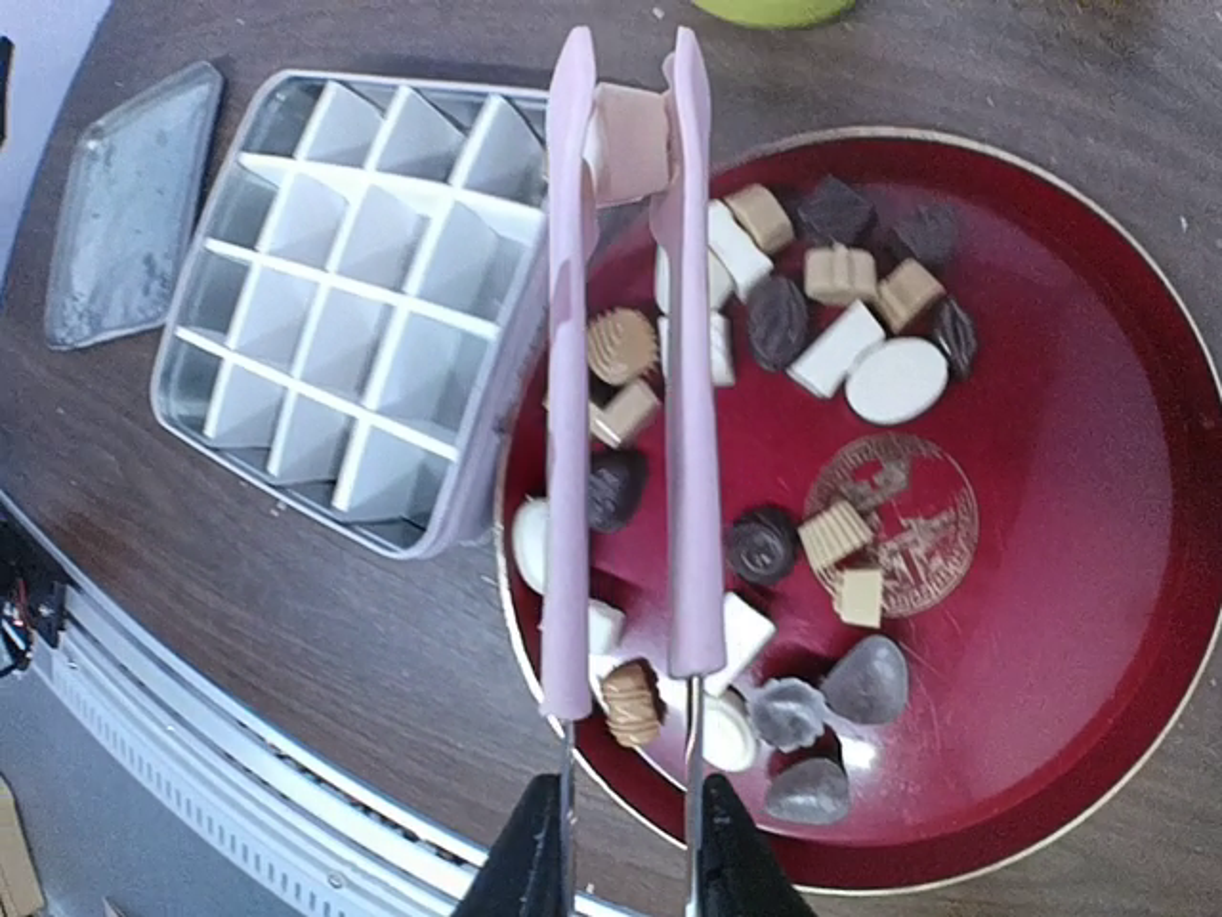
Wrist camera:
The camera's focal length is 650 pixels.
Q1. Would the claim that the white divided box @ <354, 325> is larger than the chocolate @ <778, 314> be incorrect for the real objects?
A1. no

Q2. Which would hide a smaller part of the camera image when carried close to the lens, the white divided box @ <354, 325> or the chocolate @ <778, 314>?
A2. the chocolate

